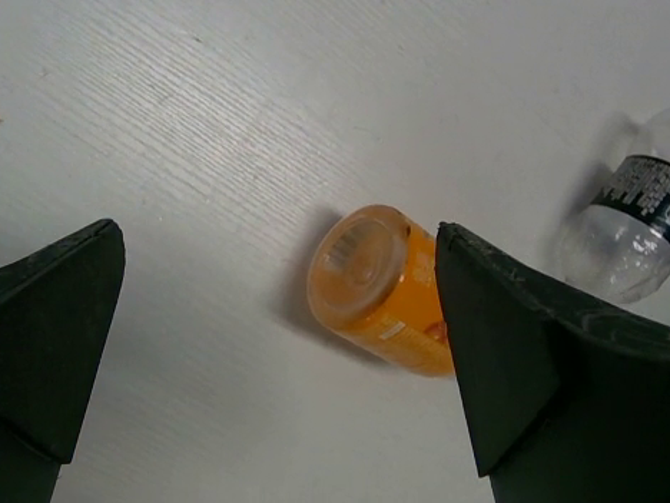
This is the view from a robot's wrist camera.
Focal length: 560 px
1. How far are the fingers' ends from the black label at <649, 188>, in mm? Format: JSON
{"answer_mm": 271}
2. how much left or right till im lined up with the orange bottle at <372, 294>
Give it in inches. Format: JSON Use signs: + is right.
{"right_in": 1.5}
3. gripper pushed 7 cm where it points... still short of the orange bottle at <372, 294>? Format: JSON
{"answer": false}
